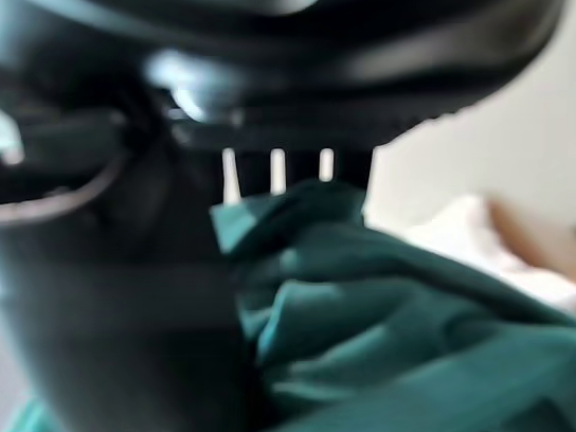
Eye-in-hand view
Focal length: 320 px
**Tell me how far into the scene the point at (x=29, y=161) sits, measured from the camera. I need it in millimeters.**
47 millimeters.

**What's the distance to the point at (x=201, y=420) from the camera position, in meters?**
0.054 meters.

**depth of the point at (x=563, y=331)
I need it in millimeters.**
66 millimeters.

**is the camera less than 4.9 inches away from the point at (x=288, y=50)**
Yes.

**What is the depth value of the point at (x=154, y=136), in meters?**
0.050 meters.

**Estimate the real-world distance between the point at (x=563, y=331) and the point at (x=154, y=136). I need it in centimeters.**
8.9 centimeters.

